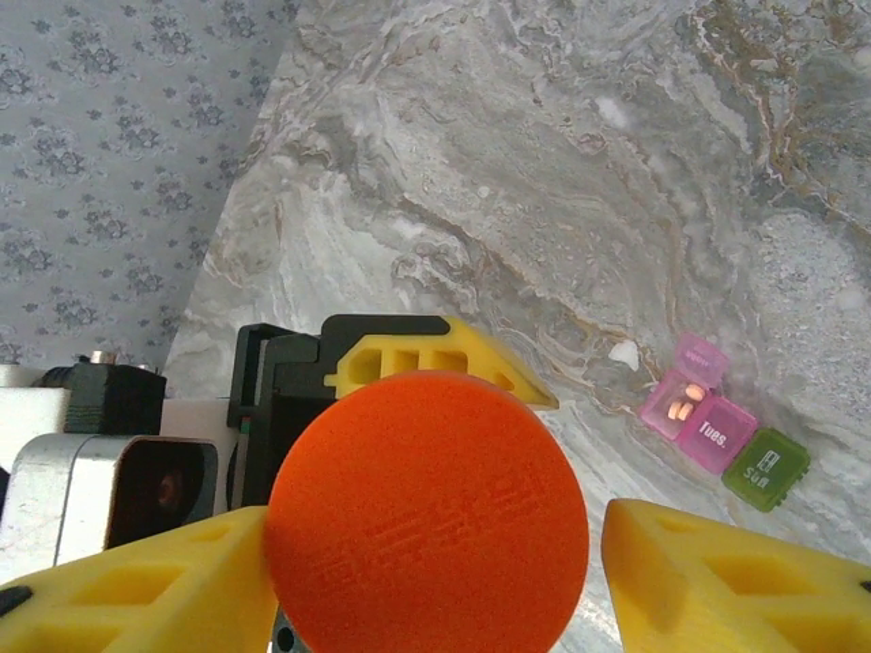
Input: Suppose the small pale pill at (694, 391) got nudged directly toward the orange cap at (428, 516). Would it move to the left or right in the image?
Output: Left
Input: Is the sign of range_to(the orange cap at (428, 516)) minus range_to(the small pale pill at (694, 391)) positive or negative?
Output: Negative
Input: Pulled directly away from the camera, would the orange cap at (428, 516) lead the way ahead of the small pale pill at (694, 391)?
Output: No
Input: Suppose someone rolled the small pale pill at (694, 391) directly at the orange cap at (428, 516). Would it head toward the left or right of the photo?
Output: Left
